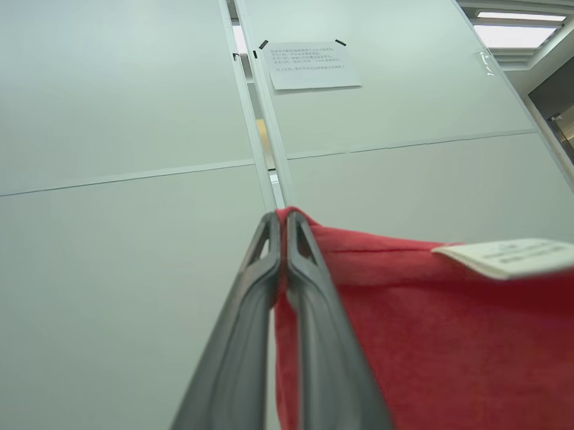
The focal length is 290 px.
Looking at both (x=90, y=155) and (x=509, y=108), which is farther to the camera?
(x=509, y=108)

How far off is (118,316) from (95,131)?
0.457m

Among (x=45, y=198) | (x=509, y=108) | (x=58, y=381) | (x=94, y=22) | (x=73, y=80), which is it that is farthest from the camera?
(x=509, y=108)

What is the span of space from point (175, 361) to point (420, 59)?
1213mm

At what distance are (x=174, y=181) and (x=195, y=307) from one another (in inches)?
11.89

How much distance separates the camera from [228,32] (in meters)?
0.899

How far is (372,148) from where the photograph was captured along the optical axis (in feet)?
2.819

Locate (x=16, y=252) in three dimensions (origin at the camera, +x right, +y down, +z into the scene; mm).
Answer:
(-579, 81, 580)

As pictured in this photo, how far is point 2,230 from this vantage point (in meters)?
0.587

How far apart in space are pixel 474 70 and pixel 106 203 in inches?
52.02

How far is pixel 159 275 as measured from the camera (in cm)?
62.2

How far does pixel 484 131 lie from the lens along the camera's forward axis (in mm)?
983

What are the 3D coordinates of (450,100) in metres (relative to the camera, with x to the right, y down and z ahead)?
(0.565, -0.397, 1.002)

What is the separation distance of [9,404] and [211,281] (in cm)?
43.5

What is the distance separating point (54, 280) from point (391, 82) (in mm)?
1099

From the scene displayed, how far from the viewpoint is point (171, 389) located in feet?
1.843

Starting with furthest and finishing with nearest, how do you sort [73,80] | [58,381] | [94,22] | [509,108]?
[509,108] → [94,22] → [73,80] → [58,381]

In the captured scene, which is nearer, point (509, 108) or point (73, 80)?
point (73, 80)

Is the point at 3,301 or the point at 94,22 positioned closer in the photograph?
the point at 3,301

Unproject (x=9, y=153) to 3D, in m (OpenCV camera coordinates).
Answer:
(-0.666, -0.148, 0.640)

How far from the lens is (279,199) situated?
29.09 inches

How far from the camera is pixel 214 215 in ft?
2.262

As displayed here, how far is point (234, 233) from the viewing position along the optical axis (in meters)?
0.685
